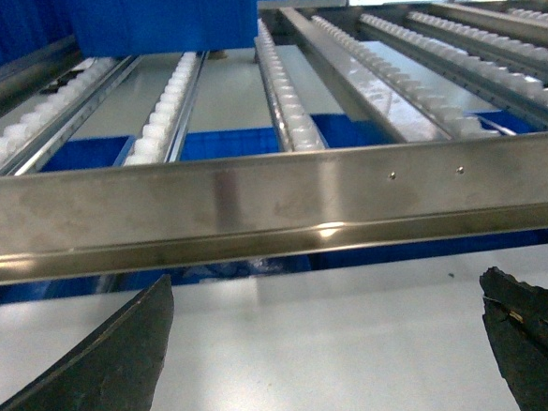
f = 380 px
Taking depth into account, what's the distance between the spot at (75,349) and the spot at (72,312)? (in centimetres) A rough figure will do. around 35 cm
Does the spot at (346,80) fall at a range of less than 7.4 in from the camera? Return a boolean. false
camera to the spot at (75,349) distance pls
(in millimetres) around 76 mm
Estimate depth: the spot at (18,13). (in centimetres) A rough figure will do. around 64 cm
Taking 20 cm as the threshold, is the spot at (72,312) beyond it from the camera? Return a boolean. true
